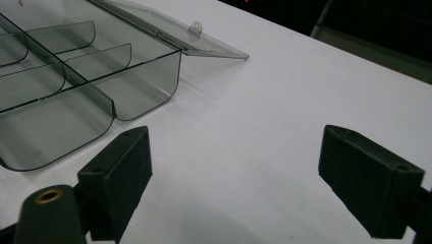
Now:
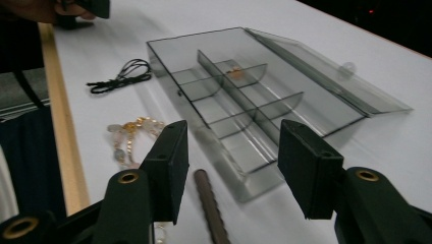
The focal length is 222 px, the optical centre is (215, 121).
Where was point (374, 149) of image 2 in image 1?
[211, 92]
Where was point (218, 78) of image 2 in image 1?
[20, 37]
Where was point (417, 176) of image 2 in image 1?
[246, 107]
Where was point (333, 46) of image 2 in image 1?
[188, 12]
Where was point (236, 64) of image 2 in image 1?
[67, 30]
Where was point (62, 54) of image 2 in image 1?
out of view
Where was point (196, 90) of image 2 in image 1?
out of view
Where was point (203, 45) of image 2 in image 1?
out of view
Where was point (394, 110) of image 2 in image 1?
[236, 58]
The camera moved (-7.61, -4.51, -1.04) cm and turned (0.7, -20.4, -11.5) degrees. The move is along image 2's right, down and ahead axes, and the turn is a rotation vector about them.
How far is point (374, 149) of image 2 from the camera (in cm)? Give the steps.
Same point in image 1: (211, 92)
Lens distortion: small
Without the rotation = (211, 92) rotated by (-0.7, 20.4, 11.5) degrees = (299, 101)
Disparity in x = 299 - 374 = -75 px
Pixels from centre = 299 - 215 = 84 px
Depth = (focal length * move right - pixels from centre * move ahead) / disparity = (222 * (-7.61) - 84 * (-1.04)) / (-75) = (-1689.42 - (-87.36)) / (-75) = -1602.06 / (-75) = 21.4 cm
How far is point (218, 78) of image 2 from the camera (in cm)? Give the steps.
Same point in image 1: (20, 37)
Lens distortion: small
Without the rotation = (20, 37) rotated by (-0.7, 20.4, 11.5) degrees = (145, 32)
Disparity in x = 145 - 218 = -73 px
Pixels from centre = 145 - 215 = -70 px
Depth = (focal length * move right - pixels from centre * move ahead) / disparity = (222 * (-7.61) - (-70) * (-1.04)) / (-73) = (-1689.42 - 72.8) / (-73) = -1762.22 / (-73) = 24.1 cm
